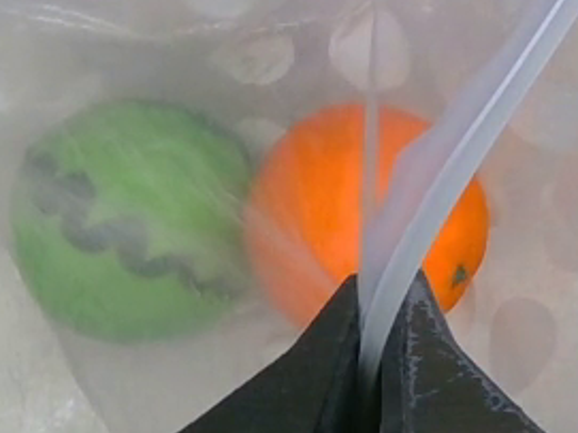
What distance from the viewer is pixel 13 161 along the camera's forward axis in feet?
1.194

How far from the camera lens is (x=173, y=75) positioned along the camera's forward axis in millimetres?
360

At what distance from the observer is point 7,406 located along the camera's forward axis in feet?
1.258

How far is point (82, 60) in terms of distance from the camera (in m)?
0.359

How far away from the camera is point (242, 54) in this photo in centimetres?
35.9

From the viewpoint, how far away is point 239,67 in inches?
14.17

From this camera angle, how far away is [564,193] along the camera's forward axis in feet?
1.231

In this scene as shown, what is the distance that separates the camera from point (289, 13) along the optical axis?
35.7 cm

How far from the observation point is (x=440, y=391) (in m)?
0.095
